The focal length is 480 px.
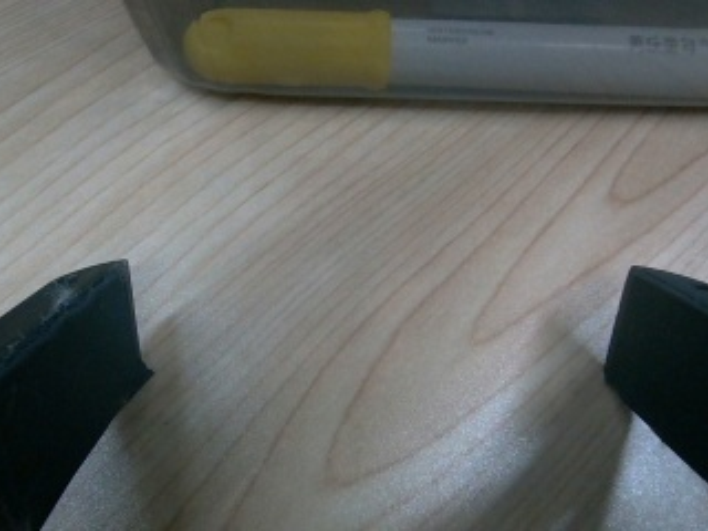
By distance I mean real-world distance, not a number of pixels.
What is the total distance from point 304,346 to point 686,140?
0.366 ft

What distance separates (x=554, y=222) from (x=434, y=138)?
0.04 metres

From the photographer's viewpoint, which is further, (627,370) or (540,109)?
(540,109)

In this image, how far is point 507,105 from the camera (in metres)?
0.13

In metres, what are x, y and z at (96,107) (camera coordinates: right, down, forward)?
(-0.067, -0.041, 0.121)

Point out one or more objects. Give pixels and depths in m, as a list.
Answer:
- desk [302, 275]: 0.105 m

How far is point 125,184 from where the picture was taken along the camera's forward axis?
0.367 feet

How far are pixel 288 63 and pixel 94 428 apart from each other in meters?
0.09

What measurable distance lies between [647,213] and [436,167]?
0.05m

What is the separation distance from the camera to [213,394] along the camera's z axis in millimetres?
94

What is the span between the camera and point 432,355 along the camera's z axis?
0.10 m

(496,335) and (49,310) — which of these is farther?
(496,335)

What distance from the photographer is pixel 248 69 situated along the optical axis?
11.4cm

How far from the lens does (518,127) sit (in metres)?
0.13

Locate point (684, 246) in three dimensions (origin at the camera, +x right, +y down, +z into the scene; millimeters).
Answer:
(76, -4, 114)

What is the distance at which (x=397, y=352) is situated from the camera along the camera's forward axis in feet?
0.33

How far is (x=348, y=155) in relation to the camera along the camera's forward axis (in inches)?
4.71

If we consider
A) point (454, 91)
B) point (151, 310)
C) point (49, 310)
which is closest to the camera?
point (49, 310)
